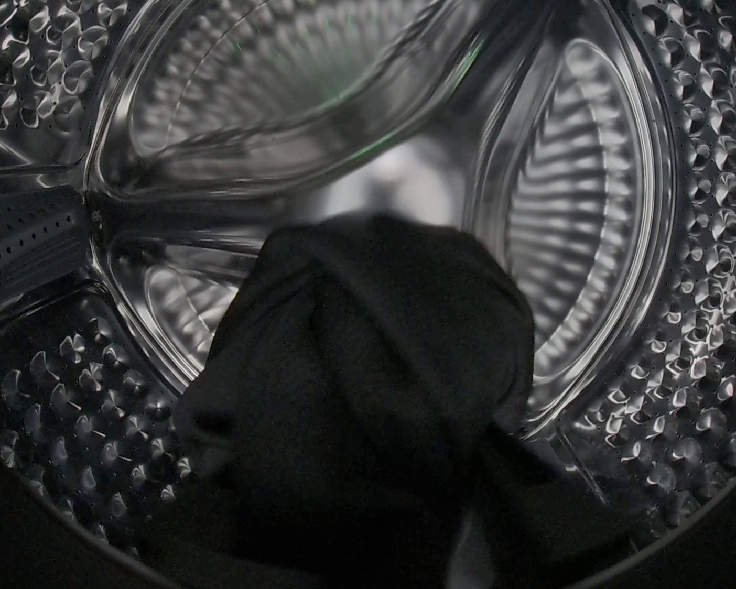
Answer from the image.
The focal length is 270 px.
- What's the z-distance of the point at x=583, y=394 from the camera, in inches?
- That's 8.6 inches.
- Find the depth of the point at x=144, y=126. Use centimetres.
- 14.7 centimetres.
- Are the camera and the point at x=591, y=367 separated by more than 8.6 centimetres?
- Yes.
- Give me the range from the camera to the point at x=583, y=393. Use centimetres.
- It's roughly 21.8 centimetres from the lens.
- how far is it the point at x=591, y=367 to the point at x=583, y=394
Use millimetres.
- That's roughly 30 millimetres.
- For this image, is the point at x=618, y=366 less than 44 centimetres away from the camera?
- Yes.
